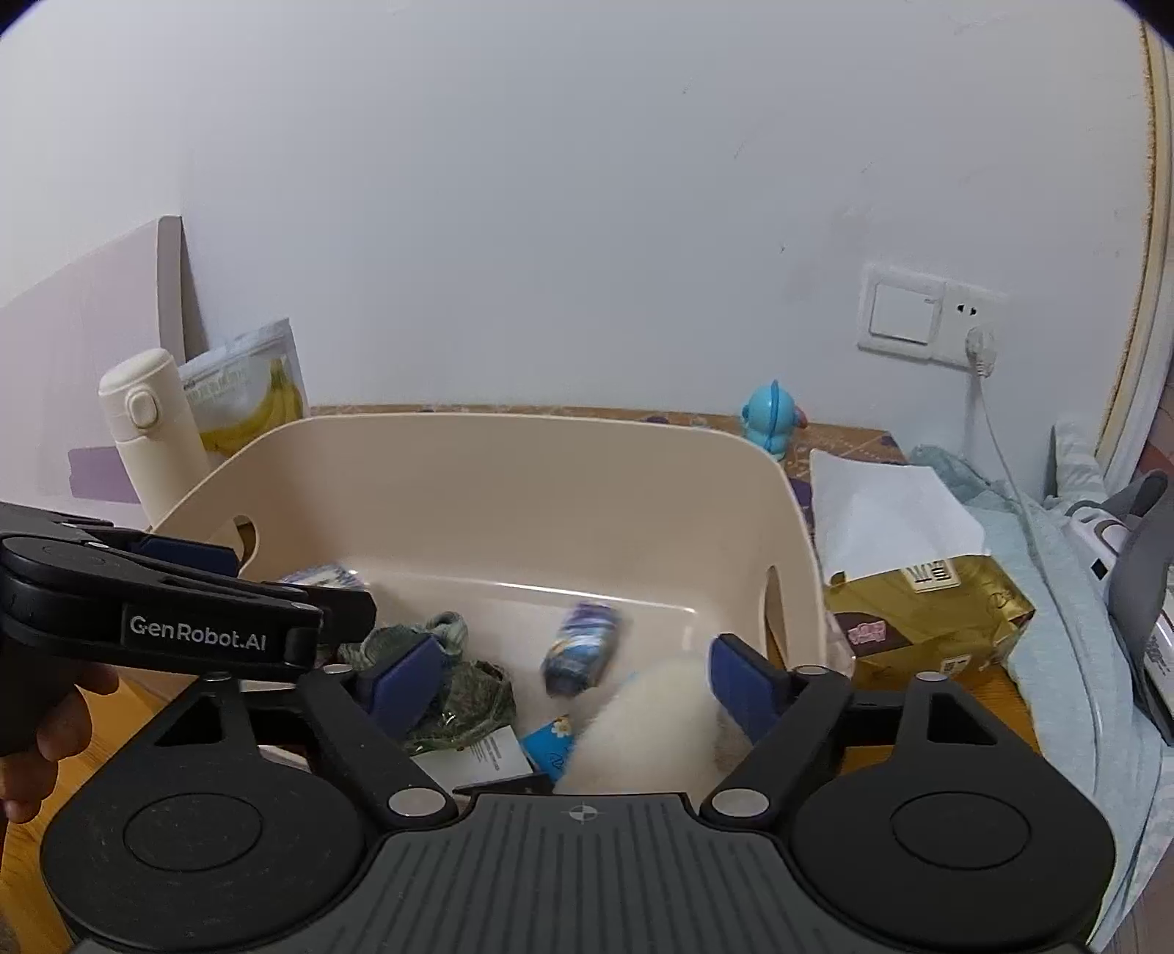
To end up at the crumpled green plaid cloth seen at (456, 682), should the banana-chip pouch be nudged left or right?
right

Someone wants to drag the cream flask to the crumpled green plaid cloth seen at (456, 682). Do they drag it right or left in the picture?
right

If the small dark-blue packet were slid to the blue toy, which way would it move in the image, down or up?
up

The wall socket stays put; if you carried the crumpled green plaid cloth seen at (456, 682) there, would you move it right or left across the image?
right

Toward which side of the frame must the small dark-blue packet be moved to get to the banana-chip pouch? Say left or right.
left

